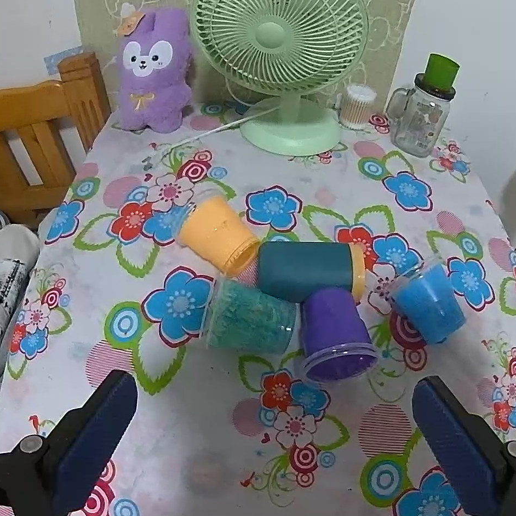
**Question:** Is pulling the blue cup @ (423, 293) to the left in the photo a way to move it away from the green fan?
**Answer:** No.

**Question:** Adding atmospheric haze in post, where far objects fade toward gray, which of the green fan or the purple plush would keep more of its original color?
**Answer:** The green fan.

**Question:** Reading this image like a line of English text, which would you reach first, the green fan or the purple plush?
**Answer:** The purple plush.

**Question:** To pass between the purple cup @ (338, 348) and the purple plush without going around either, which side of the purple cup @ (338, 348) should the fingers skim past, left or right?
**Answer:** Left.

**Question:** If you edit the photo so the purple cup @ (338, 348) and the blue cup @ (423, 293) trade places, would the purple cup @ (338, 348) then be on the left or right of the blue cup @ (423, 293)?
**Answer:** Right.

